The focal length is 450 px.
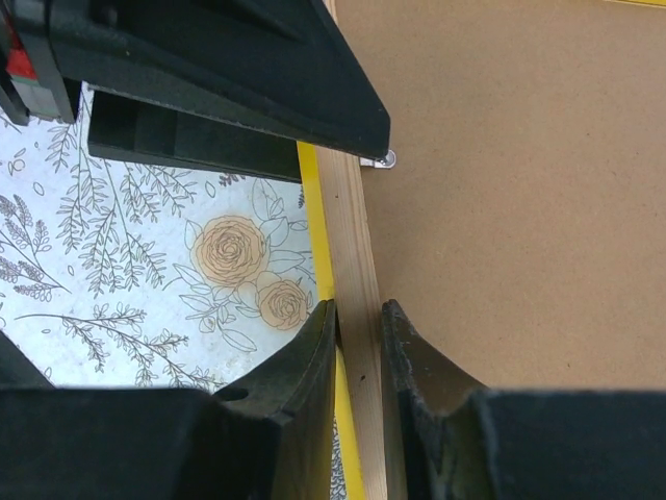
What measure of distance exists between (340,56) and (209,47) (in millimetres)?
36

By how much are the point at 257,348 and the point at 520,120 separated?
0.172 meters

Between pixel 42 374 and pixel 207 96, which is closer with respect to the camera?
pixel 207 96

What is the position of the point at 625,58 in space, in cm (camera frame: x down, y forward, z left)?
(-9.5, 21.4, -14.6)

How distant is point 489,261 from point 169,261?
16.8cm

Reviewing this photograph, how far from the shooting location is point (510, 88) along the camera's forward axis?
7.20 inches

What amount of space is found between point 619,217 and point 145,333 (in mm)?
242

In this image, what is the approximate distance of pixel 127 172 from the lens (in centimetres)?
25.2

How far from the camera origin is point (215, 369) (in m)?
0.244

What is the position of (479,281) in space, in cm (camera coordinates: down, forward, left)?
(1.2, 16.9, -5.6)

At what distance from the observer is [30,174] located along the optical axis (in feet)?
0.819

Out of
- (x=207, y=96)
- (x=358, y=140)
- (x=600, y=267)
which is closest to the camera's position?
(x=207, y=96)

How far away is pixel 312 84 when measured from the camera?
4.51 inches

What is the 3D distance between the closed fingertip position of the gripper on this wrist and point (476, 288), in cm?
5.0

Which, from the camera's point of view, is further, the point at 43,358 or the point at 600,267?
the point at 43,358

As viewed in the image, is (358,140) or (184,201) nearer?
(358,140)

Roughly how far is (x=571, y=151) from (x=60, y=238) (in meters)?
0.259

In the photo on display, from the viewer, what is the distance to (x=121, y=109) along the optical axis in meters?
0.148

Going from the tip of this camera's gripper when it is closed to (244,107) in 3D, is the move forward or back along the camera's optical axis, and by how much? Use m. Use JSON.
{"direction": "back", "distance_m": 0.044}

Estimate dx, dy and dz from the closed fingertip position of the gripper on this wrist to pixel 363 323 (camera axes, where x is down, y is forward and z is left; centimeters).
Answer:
(0.3, -0.7, -0.1)

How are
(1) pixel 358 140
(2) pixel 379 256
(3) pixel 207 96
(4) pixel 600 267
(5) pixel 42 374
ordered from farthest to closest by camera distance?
(5) pixel 42 374 → (4) pixel 600 267 → (2) pixel 379 256 → (1) pixel 358 140 → (3) pixel 207 96

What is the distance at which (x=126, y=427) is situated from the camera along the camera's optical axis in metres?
0.033

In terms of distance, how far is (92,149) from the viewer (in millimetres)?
152

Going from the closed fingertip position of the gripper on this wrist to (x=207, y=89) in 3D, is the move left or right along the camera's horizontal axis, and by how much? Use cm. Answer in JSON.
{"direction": "left", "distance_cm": 3.5}

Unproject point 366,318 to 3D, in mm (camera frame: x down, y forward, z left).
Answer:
(22, 143, -11)

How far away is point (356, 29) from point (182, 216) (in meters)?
0.138

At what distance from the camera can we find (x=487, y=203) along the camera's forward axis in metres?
0.173
